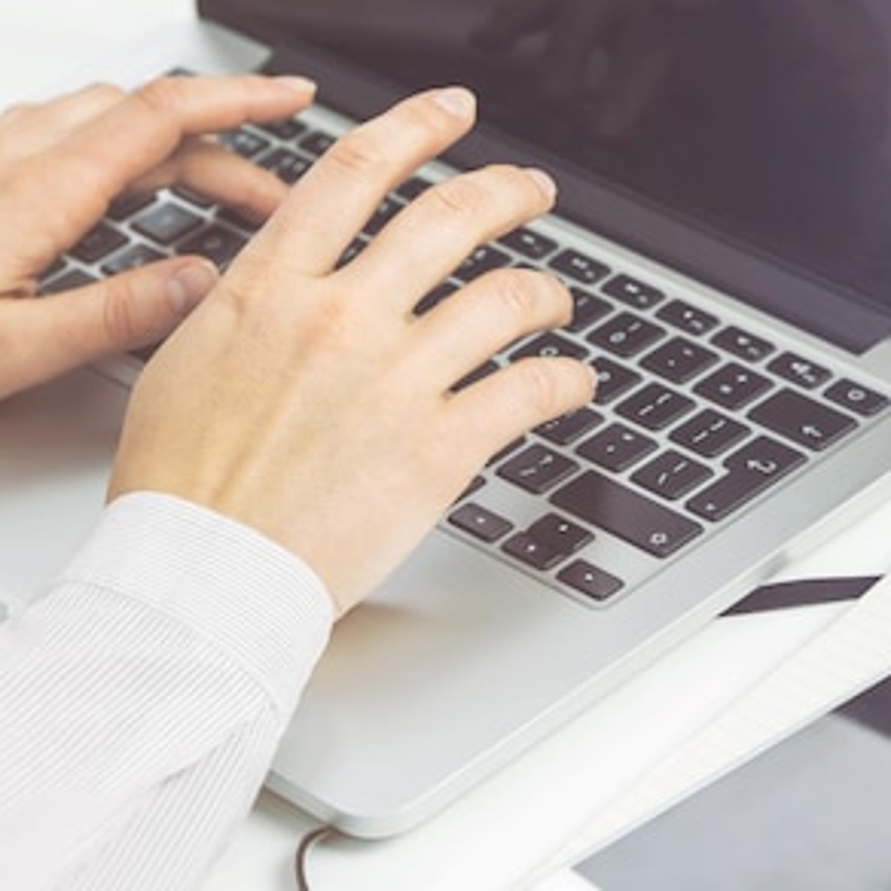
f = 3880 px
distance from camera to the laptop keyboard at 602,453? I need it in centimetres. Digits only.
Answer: 114.0
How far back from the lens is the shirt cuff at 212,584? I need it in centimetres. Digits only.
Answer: 105.5
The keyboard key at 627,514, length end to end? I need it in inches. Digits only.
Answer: 1.6
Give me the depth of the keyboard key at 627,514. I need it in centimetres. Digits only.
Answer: 112.4
